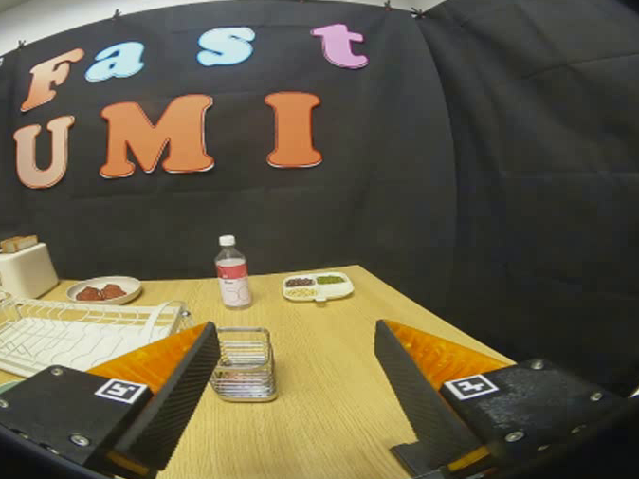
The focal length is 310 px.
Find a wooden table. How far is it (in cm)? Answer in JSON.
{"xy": [327, 427], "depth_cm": 26.1}
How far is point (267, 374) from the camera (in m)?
0.31
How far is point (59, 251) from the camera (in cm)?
79.4
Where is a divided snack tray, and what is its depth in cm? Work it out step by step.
Position in the image: (318, 285)
Edges: (282, 290), (352, 284)
Apparent size = √((352 − 282)² + (290 − 284)²) = 70 px
Actual size ≈ 15.6 cm
Distance from the camera = focal length × actual size / apparent size = 310 × 15.6 / 70 = 69.1 cm
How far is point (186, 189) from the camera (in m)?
0.83
